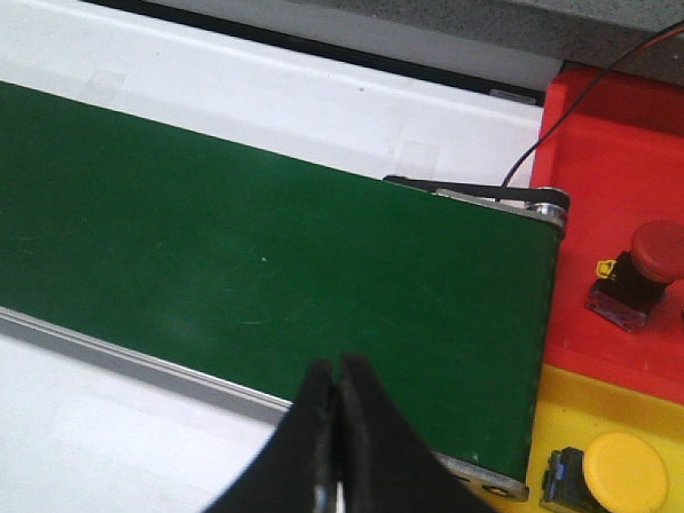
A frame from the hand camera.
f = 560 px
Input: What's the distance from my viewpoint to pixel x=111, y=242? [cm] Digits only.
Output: 32.9
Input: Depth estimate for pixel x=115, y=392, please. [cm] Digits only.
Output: 35.6
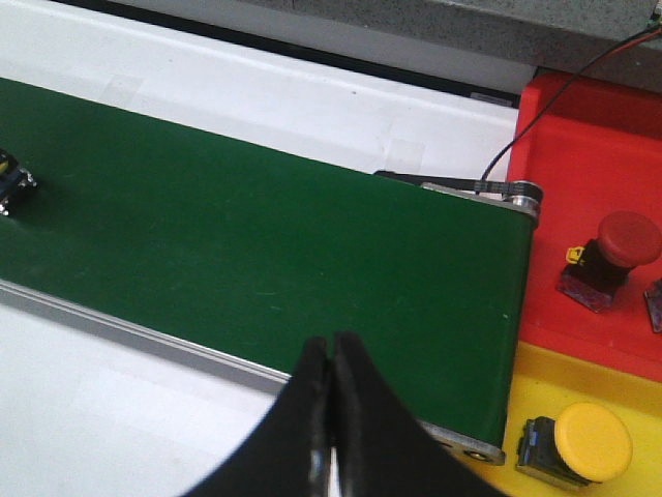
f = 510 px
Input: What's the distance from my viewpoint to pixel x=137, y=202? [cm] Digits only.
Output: 34.1
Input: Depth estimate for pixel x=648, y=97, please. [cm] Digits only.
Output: 41.6
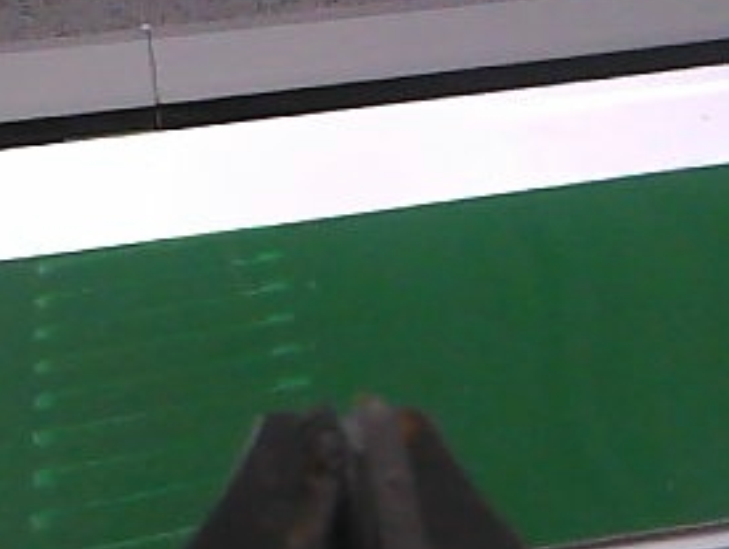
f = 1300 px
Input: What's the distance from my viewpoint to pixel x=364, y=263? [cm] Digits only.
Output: 43.2
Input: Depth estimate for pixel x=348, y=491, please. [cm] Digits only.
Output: 10.9
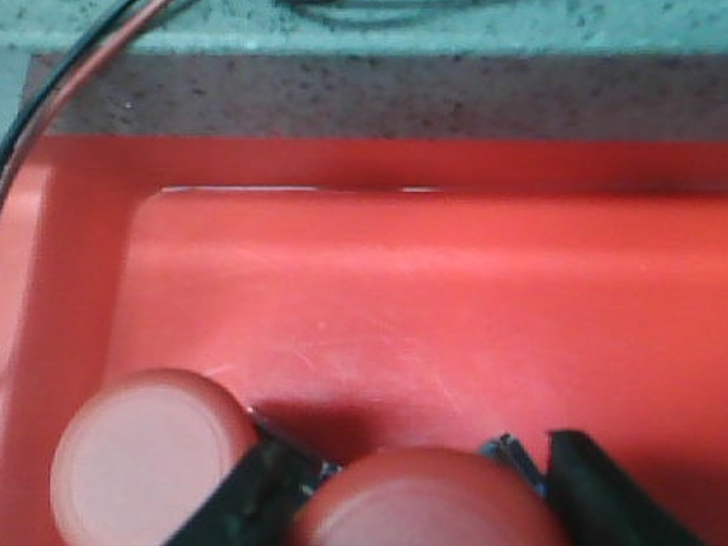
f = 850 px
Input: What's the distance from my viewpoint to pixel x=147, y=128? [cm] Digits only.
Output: 19.7
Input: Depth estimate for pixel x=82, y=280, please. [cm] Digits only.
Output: 23.9
